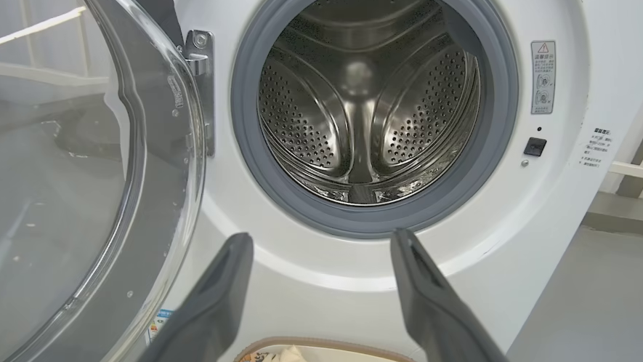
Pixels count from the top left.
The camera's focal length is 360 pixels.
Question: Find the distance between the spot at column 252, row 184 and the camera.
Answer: 16.9 inches

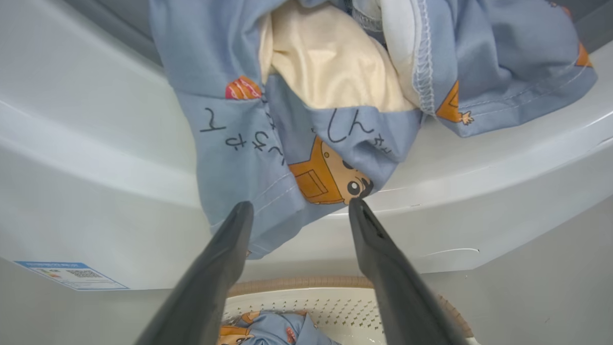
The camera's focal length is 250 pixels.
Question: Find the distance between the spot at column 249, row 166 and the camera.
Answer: 3.9 inches

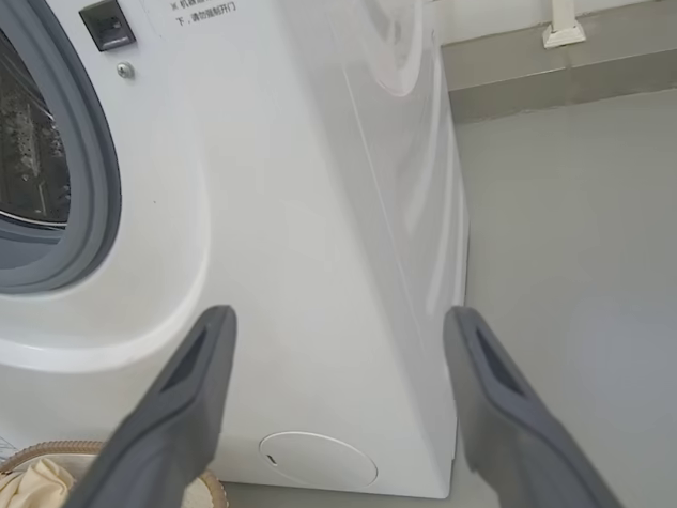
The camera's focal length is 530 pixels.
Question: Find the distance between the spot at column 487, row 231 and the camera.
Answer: 28.3 inches

